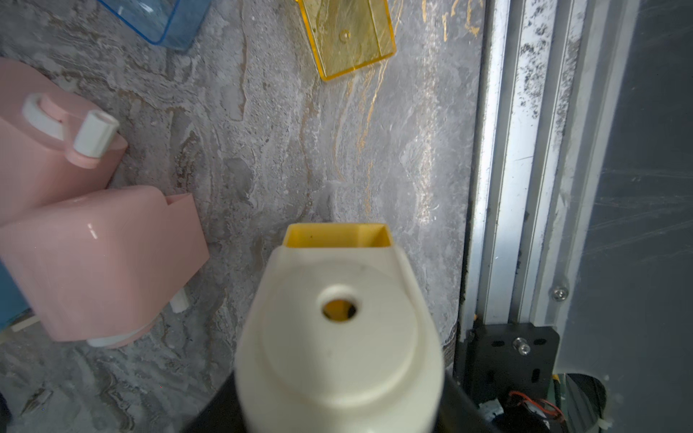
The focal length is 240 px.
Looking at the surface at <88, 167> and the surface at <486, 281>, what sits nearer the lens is the surface at <88, 167>.
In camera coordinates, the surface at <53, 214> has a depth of 10.6cm.
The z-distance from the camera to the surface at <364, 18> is 15.3cm.
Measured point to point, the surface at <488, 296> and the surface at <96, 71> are 33.4cm apart.
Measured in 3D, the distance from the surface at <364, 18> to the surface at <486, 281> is 20.9cm.
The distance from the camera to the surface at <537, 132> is 17.2cm.
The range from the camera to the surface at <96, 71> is 16.0cm.
